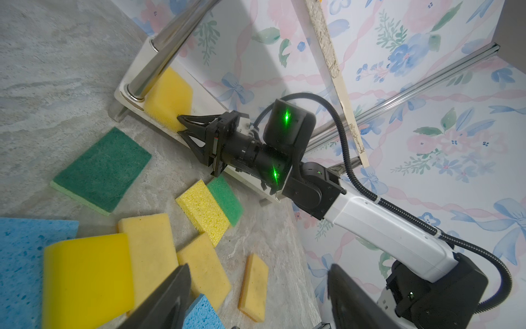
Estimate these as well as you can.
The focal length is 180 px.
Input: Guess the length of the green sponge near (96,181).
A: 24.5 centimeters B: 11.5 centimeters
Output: B
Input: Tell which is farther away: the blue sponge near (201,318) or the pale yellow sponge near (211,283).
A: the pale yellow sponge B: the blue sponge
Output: A
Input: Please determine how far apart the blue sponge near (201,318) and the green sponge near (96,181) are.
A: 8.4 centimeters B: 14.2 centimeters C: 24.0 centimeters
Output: C
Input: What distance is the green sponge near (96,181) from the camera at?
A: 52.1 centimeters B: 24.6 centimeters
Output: B
